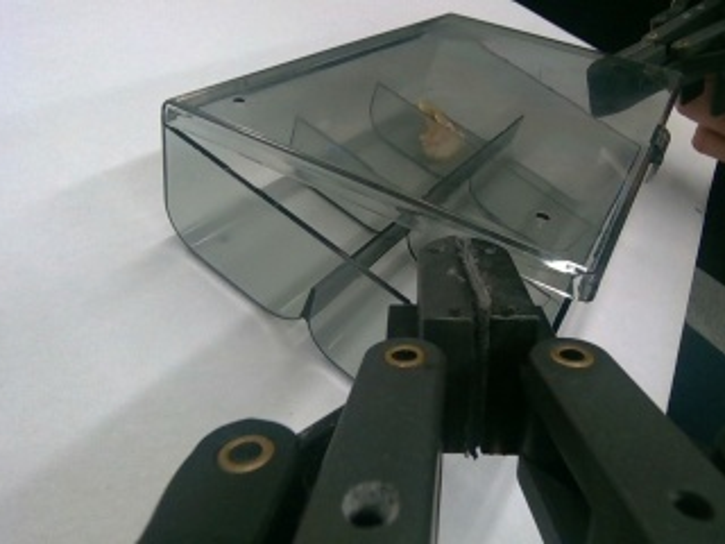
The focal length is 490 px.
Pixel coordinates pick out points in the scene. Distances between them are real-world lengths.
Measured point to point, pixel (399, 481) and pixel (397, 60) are 0.216 m apart.
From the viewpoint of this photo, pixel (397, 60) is 0.229 m away.
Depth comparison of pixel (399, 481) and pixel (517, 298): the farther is pixel (517, 298).
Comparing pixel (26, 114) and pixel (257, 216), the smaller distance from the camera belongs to pixel (257, 216).
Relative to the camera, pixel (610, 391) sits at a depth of 0.061 m.
